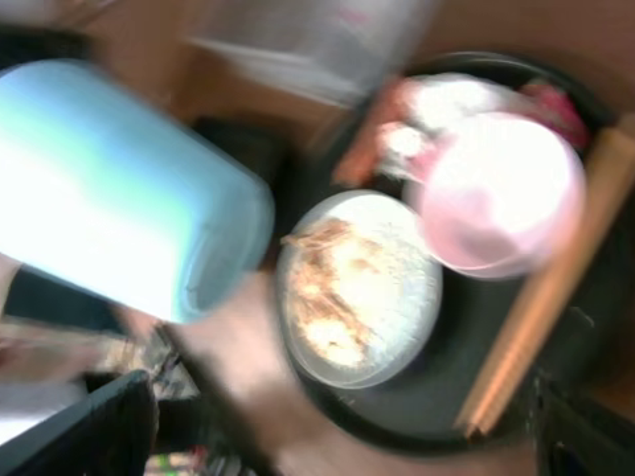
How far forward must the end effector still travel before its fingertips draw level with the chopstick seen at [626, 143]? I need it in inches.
8.4 in ahead.

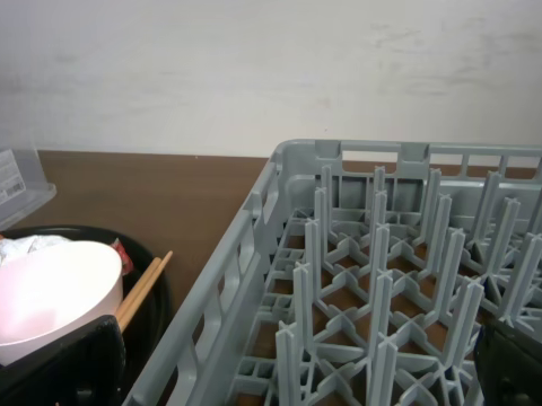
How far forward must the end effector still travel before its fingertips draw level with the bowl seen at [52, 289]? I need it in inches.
8.0 in ahead.

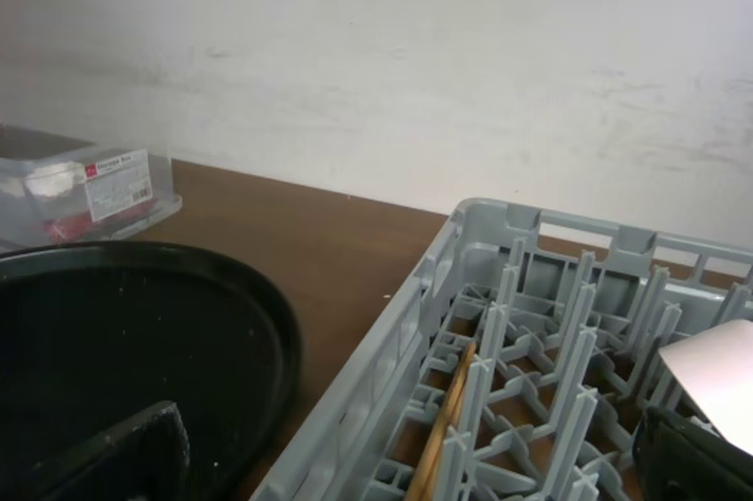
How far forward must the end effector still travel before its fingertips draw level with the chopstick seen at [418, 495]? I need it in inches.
3.9 in ahead.

